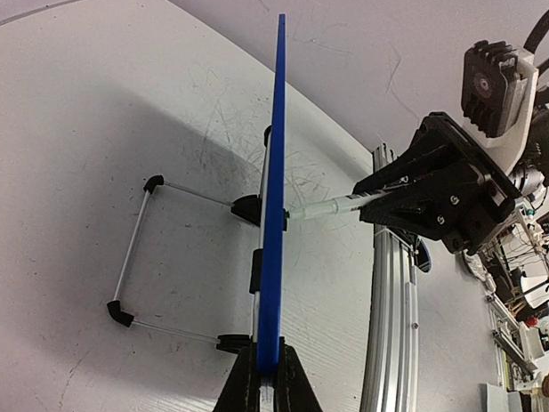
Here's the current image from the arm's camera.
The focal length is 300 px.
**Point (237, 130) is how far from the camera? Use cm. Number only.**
44.7

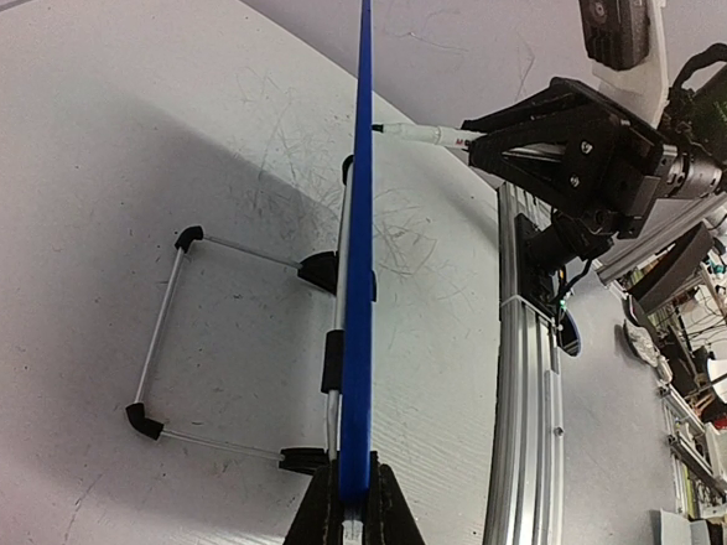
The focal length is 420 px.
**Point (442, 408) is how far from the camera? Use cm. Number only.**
36.8

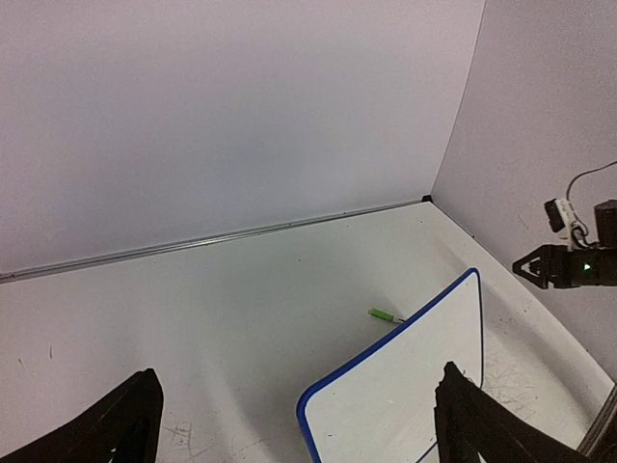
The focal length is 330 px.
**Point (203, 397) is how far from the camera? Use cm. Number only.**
39.8

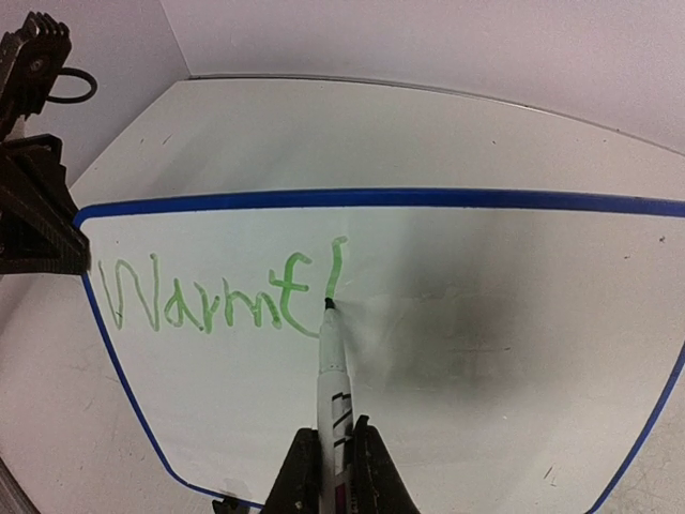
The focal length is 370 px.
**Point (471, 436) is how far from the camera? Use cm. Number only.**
15.1

